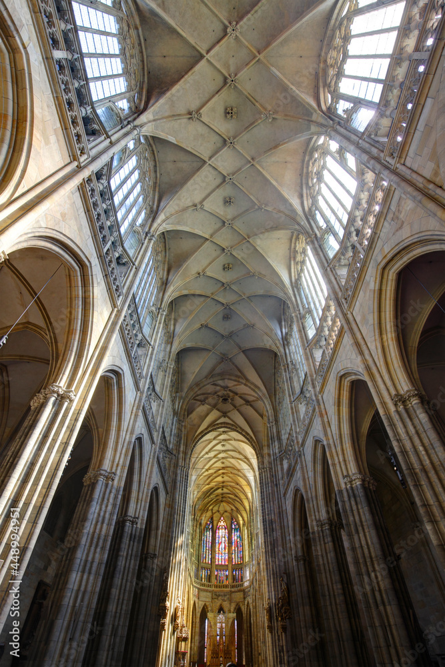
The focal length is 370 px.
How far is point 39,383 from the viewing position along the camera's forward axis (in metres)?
12.6

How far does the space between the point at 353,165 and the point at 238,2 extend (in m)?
6.94

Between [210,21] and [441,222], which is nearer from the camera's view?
[441,222]

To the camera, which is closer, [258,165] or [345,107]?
[345,107]

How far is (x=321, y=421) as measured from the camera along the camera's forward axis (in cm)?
1213

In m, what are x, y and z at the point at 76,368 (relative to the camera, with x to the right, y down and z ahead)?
(-3.27, 0.78, 8.34)

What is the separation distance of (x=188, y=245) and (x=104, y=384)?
9582 mm

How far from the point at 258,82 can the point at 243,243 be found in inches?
270

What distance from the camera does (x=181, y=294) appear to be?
1953cm

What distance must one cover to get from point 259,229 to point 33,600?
17.4 m

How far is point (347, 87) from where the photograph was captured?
37.9ft

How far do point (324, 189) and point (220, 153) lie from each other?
477 cm

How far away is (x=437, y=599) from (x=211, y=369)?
53.6ft

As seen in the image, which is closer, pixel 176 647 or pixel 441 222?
pixel 441 222

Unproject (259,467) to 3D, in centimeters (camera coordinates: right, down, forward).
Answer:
(232, 845, 2353)

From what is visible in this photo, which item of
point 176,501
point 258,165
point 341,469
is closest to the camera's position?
point 341,469

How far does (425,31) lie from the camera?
7191mm

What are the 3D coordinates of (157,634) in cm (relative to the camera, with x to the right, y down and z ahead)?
(-266, 1223, 1512)

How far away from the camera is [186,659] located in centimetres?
2569

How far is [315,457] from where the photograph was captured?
14.0 meters

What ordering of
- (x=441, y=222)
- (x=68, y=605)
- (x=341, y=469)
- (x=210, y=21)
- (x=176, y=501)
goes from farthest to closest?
(x=176, y=501) → (x=210, y=21) → (x=341, y=469) → (x=68, y=605) → (x=441, y=222)

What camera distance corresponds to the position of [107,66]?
1108cm

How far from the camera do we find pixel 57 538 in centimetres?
1495
